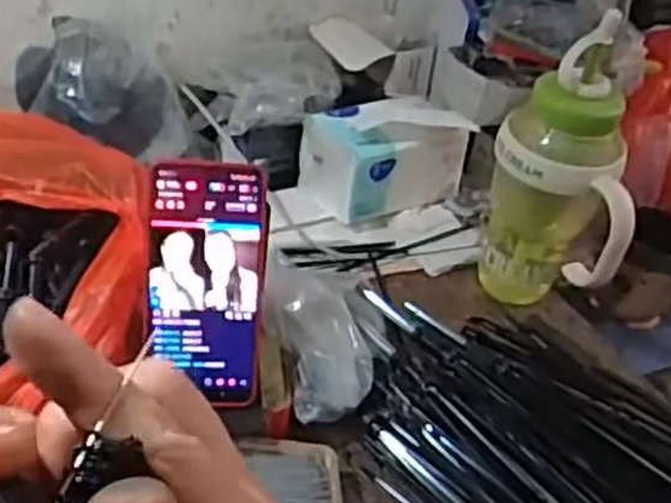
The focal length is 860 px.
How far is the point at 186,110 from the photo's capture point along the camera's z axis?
33.03 inches

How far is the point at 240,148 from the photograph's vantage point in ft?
2.947

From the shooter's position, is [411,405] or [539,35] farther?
[539,35]

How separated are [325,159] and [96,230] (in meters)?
0.274

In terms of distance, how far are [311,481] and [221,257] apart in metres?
0.170

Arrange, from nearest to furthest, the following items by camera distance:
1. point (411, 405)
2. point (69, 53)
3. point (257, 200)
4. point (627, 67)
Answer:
point (257, 200) < point (411, 405) < point (69, 53) < point (627, 67)

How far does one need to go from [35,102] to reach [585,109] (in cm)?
48.1

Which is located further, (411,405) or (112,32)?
(112,32)

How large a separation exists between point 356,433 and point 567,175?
268mm

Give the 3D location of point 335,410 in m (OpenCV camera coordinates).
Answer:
(0.000, 0.119, 0.634)

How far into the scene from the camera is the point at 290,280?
2.188 feet

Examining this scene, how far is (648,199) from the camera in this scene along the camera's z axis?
0.955 m

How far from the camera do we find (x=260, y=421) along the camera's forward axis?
0.598 m

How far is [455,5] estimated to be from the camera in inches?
37.11

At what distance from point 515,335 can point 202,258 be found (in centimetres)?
27.8

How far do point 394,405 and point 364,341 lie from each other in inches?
2.25

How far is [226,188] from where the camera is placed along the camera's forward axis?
571mm

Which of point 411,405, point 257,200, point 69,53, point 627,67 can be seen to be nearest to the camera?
point 257,200

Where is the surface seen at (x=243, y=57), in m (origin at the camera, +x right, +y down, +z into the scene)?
(-0.102, -0.212, 0.961)

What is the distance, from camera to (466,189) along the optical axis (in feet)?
3.089

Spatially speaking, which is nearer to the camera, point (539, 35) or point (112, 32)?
point (112, 32)

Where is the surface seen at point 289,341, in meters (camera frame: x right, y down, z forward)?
(-0.035, 0.069, 0.647)

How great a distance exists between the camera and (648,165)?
0.924 m
